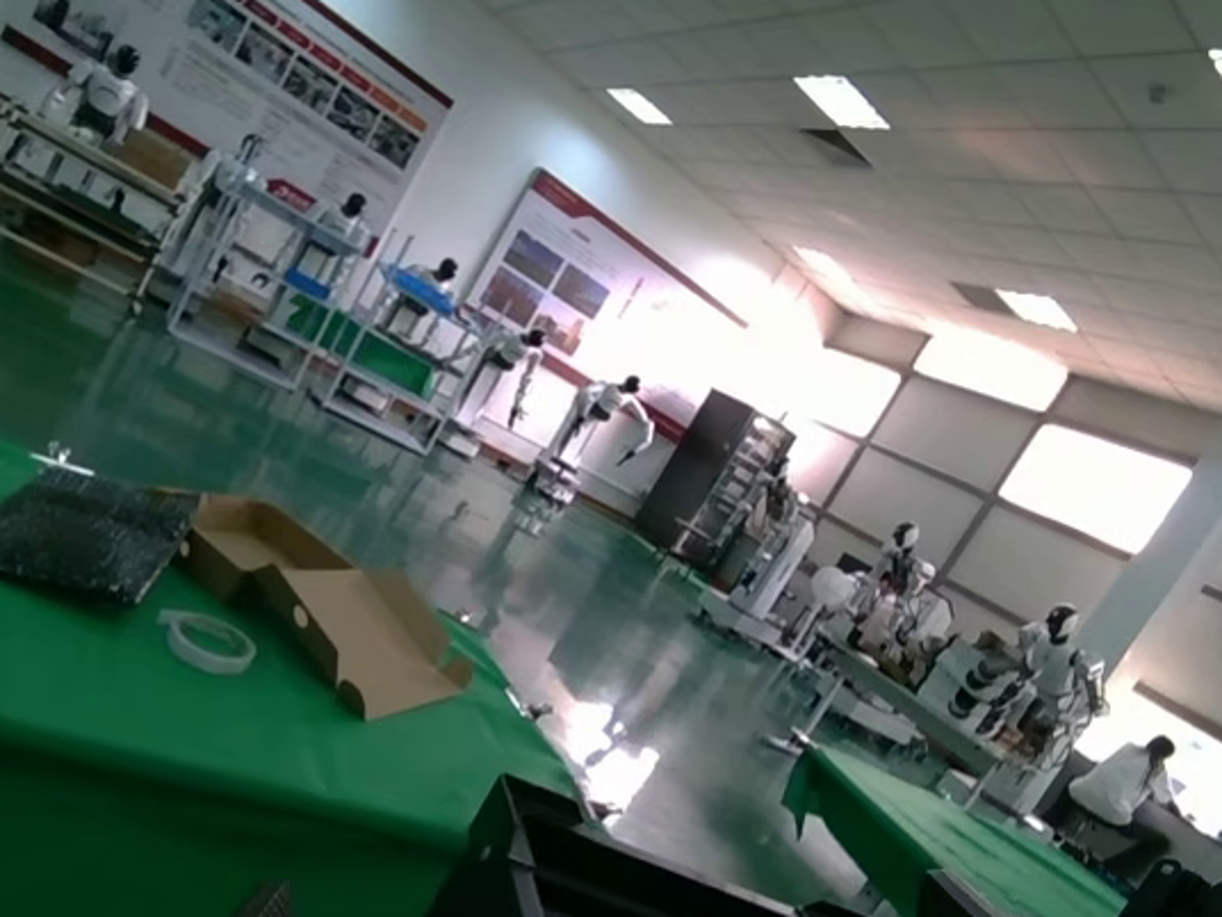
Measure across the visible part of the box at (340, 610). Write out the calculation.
Actual size ≈ 41.1 cm
Edge pixels: (204, 498), (445, 697)
Size in the image = sqrt((445 - 204)^2 + (697 - 498)^2) = 313 px
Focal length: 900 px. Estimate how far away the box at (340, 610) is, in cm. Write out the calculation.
Distance = focal length * actual size / size in the image = 900 * 41.1 / 313 = 118.2 cm
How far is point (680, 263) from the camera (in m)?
9.10
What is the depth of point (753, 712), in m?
5.61
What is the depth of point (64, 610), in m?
0.82
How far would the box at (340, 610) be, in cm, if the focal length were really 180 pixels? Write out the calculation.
Distance = focal length * actual size / size in the image = 180 * 41.1 / 313 = 23.6 cm
